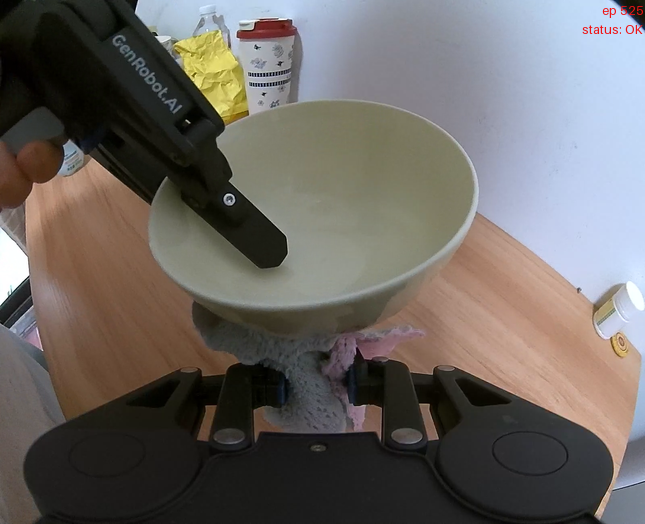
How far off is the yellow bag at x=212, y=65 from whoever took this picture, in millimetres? 441 millimeters
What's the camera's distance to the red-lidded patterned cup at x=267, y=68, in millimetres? 419 millimeters
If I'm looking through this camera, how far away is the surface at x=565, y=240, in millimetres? 284 millimeters
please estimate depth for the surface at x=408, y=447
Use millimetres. 52 millimeters
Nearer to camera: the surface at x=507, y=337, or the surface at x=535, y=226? The surface at x=507, y=337
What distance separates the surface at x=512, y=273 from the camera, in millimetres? 311 millimeters
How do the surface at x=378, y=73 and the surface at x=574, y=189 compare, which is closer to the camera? The surface at x=574, y=189
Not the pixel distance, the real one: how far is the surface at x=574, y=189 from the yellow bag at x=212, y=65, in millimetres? 618 millimeters
